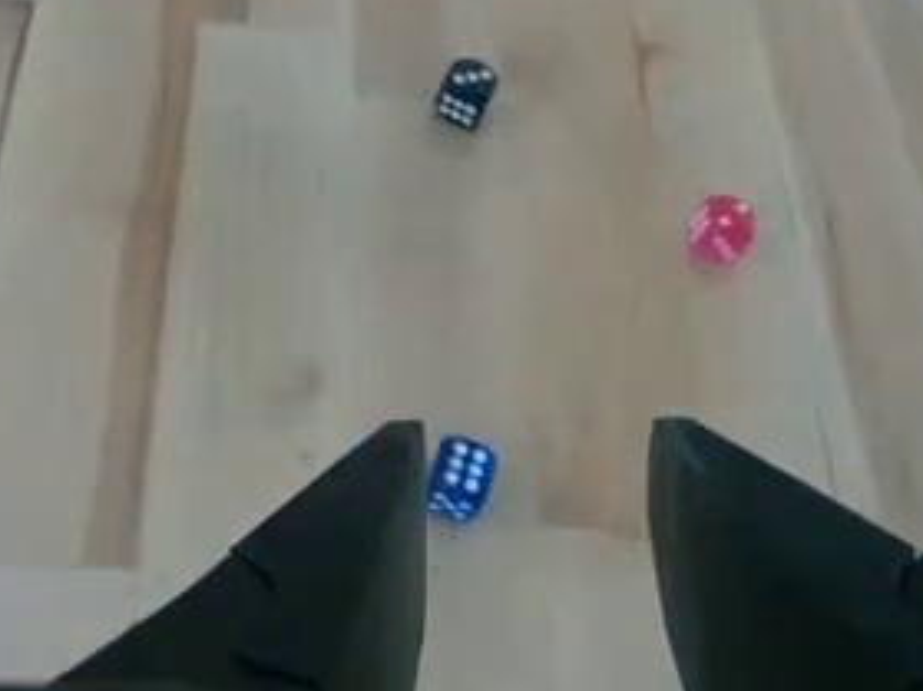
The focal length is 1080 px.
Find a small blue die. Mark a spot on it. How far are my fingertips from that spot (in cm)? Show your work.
Where the fingertips would meet: pixel (548, 458), depth ≈ 11.0 cm
Small blue die: pixel (464, 461), depth ≈ 23.6 cm
Ahead = object depth - fingertip depth = 23.6 - 11.0 = 12.6 cm
Right of the fingertips ≈ -0.7 cm
Down from the fingertips ≈ 2.3 cm
Straight-line distance = √(ahead² + right² + down²) = √(12.6² + (-0.7)² + 2.3²) = 12.8 cm
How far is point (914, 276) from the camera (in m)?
0.311
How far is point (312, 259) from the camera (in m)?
0.268
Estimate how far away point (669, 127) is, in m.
0.320
